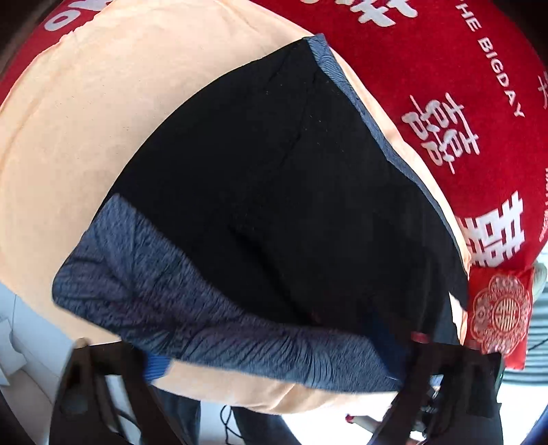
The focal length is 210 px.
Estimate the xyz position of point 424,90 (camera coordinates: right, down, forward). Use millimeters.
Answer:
(279, -268, 253)

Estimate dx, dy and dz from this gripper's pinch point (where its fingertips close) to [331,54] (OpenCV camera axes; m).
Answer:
(0.073, -0.271, 0.069)

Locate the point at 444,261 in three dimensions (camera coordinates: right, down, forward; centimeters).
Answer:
(34.9, 5.9, 33.3)

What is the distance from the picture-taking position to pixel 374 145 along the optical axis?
0.250m

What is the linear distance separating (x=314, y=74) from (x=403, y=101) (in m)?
0.240

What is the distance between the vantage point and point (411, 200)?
27.7cm

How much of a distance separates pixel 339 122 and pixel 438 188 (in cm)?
34.7

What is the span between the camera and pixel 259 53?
0.567 ft

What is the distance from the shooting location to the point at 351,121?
21.9 centimetres

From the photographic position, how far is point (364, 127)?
0.239 m

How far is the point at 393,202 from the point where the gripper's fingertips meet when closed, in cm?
20.5

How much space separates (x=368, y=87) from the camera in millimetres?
297

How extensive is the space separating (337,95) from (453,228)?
1.523ft

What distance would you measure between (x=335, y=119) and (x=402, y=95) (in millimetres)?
238

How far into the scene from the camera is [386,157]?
0.886 ft

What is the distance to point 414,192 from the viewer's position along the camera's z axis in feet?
0.947

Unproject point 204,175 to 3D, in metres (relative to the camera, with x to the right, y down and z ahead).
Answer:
(-0.037, -0.030, 0.104)

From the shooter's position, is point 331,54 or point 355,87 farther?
point 355,87

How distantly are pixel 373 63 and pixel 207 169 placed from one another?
1.195ft

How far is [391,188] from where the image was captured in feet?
0.832

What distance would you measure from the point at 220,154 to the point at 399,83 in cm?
38.1
